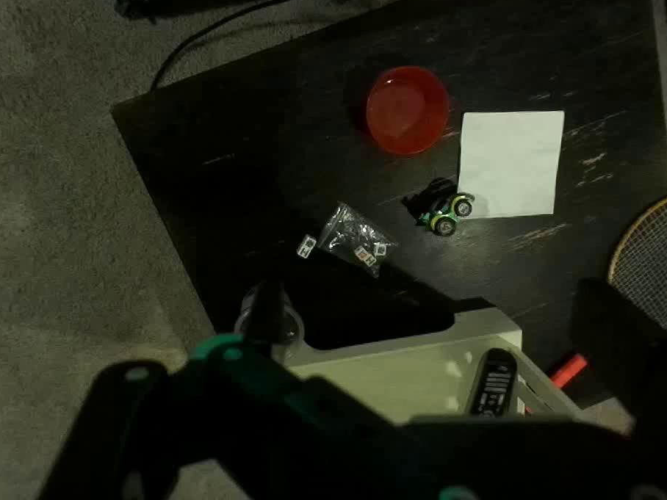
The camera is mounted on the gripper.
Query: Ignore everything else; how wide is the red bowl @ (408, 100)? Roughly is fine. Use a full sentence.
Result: The red bowl @ (408, 100) has a width of 12 centimetres.
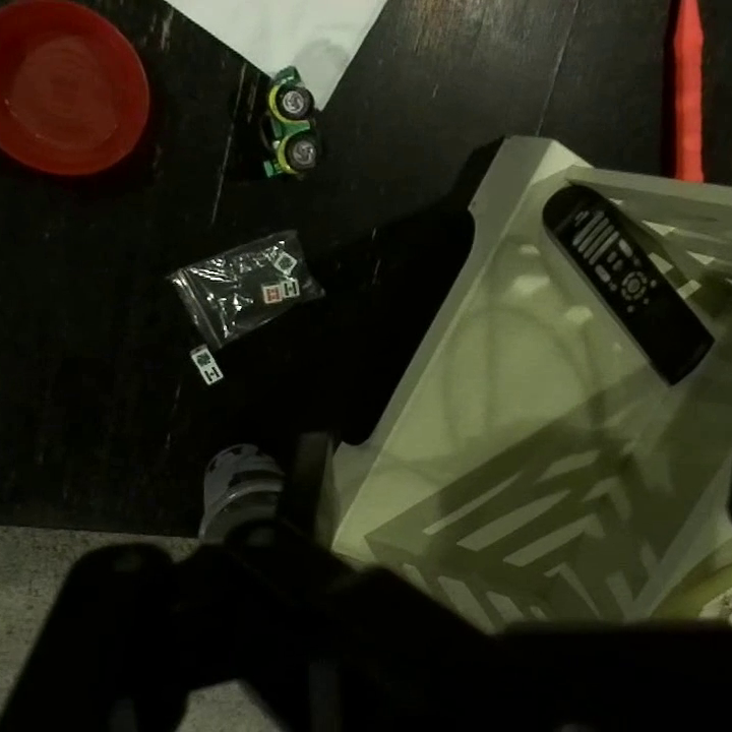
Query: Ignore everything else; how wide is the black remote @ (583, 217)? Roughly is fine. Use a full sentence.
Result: The black remote @ (583, 217) has a width of 6 centimetres.
